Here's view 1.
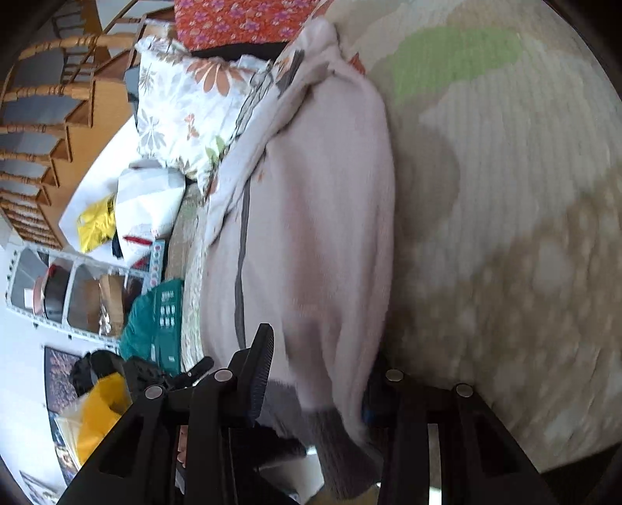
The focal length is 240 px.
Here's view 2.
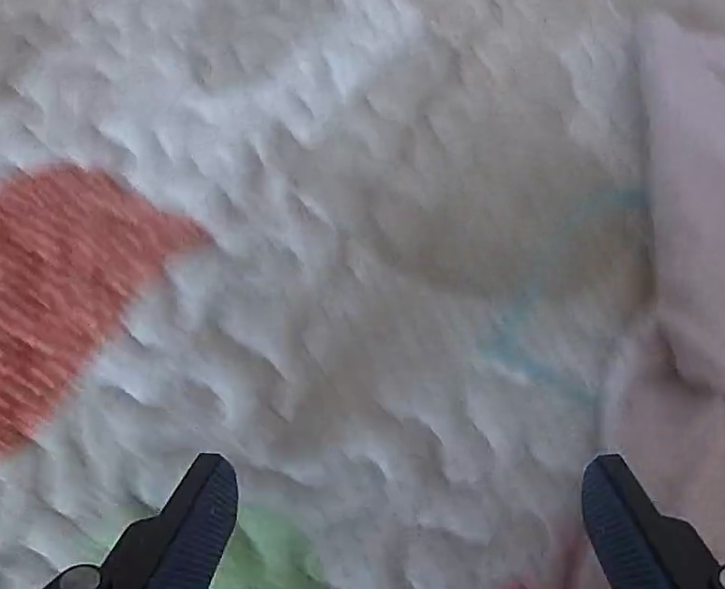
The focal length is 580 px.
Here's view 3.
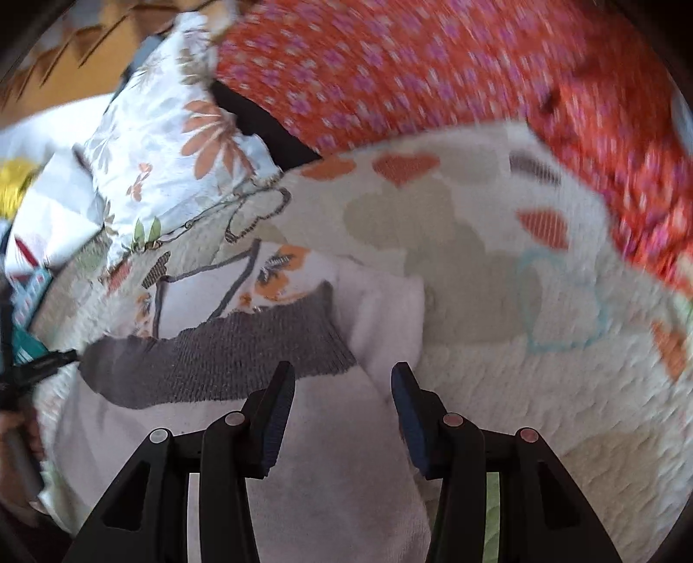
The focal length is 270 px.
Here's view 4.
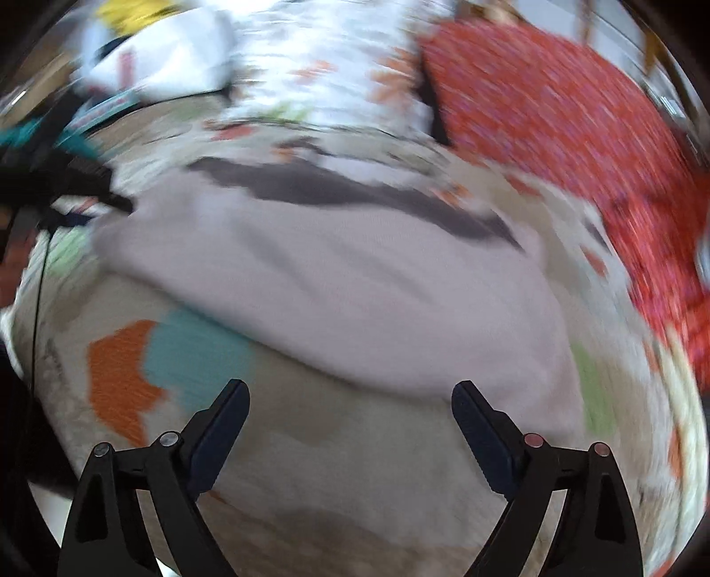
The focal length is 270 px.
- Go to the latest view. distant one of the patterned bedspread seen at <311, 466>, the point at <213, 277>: The point at <213, 277>
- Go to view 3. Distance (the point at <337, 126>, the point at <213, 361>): 0.416m
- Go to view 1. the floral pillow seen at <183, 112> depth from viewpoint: 0.466m
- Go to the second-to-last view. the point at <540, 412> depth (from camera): 0.114m
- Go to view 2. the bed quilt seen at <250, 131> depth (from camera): 0.180m
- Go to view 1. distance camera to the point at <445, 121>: 0.082m
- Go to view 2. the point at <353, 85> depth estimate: 0.194m
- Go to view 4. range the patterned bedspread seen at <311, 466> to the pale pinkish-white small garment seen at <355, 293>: 0.104m
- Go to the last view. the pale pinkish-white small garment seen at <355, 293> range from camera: 0.170m
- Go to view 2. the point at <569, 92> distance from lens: 0.213m
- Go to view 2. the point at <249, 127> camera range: 0.180m
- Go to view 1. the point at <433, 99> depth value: 0.085m
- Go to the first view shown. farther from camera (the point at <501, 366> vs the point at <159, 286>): The point at <159, 286>
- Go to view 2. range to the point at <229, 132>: 0.179m
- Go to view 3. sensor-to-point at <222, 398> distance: 0.148m
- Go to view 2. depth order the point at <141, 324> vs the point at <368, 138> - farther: The point at <368, 138>
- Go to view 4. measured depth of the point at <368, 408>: 0.142m
